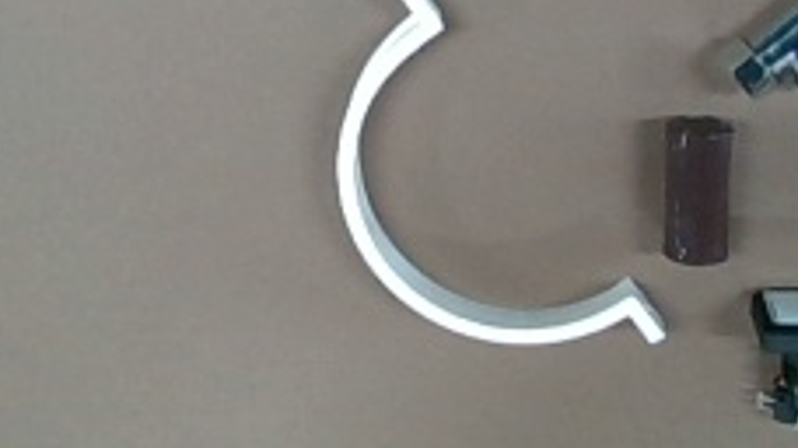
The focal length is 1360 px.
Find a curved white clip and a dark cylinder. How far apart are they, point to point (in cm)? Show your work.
Curved white clip: pixel (484, 323), depth ≈ 61.5 cm
Dark cylinder: pixel (694, 187), depth ≈ 58.9 cm
Difference across the image ≈ 11.1 cm
Depth difference = 61.5 - 58.9 = 2.6 cm
Total distance = √(difference across the image² + depth difference²) = √(11.1² + 2.6²) = 11.4 cm
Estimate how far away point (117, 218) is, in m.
0.638
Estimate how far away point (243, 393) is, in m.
0.652
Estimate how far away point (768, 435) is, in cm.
63.8
